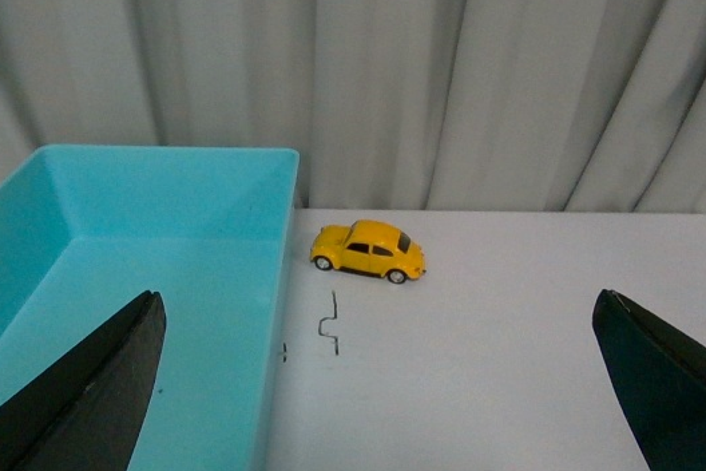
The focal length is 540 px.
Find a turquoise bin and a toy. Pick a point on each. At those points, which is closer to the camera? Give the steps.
Turquoise bin: at (90, 228), depth ~ 53.6 cm
Toy: at (369, 248), depth ~ 47.3 cm
Depths: 47.3 < 53.6
Answer: toy
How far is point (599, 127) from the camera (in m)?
0.539
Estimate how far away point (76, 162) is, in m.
0.499
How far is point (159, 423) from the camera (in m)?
0.361
